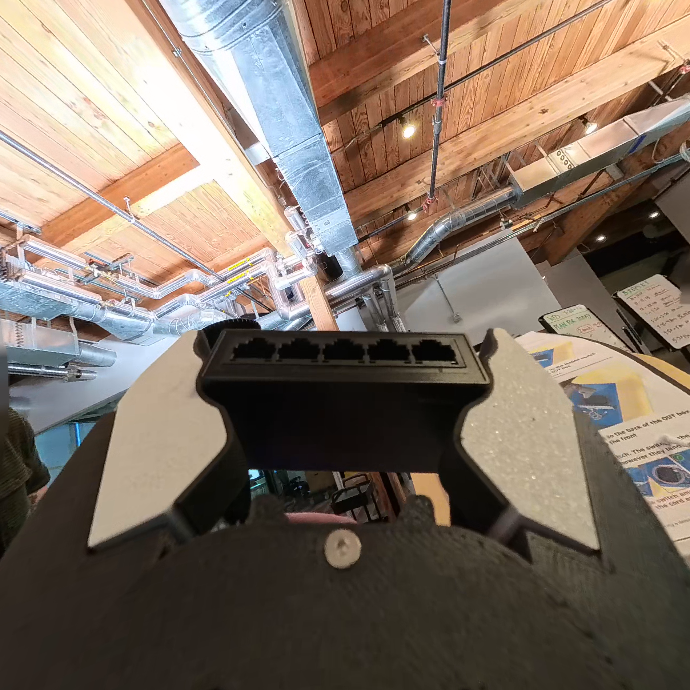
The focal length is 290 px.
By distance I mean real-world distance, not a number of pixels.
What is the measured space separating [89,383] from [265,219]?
3.051 meters

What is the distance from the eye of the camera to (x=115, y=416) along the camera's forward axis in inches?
3.07

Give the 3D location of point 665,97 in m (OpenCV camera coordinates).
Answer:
(3.226, -2.501, 2.957)

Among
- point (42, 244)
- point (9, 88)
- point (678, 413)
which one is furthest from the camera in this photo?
point (42, 244)

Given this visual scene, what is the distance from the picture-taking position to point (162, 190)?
2.155 meters

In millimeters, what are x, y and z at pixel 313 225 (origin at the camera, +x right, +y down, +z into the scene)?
(-248, -935, 2279)

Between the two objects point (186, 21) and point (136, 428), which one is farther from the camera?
point (186, 21)

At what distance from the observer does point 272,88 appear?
4.356 feet

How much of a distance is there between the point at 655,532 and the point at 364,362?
0.069 meters

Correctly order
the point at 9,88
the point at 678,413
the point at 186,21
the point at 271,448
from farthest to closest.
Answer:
the point at 9,88 → the point at 186,21 → the point at 678,413 → the point at 271,448

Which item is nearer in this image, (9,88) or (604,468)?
(604,468)

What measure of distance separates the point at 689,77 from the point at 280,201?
468.7 cm

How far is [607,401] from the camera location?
0.353m

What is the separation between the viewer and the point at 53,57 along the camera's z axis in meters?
1.576

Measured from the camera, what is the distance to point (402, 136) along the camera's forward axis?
2832 millimetres

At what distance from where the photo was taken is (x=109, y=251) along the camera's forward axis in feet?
9.249

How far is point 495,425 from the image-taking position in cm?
7.6

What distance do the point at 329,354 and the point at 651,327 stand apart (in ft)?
5.759

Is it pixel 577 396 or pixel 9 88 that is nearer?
pixel 577 396

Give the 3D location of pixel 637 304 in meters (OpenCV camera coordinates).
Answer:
(1.302, -0.185, 1.309)

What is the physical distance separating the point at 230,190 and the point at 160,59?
30.23 inches

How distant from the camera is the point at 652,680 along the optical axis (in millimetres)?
40
